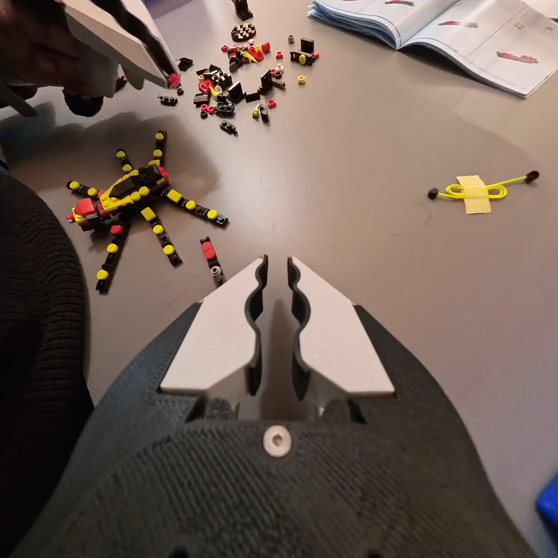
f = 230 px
Estimate depth: the open instruction booklet at <471, 39>.
22.2 cm.
Looking at this photo, what's the depth of the red tile at <209, 252>?
18.3 cm.
Which is nearest the camera out of the spot at <443, 342> and the spot at <100, 295>?
The spot at <443, 342>.
